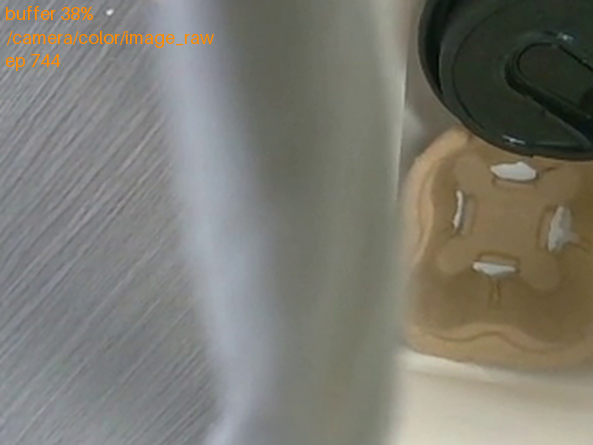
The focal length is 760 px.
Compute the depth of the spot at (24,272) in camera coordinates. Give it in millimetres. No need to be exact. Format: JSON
{"result_mm": 380}
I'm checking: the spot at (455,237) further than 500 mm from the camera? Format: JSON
{"result": false}
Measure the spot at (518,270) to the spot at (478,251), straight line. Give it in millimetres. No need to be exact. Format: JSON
{"result_mm": 19}
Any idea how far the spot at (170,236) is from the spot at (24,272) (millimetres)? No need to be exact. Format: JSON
{"result_mm": 78}
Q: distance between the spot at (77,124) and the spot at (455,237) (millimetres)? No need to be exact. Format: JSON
{"result_mm": 182}
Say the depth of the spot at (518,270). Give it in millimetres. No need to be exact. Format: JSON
{"result_mm": 320}
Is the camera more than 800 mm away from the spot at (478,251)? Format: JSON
{"result": false}
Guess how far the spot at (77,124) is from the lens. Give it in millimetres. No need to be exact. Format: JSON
{"result_mm": 362}
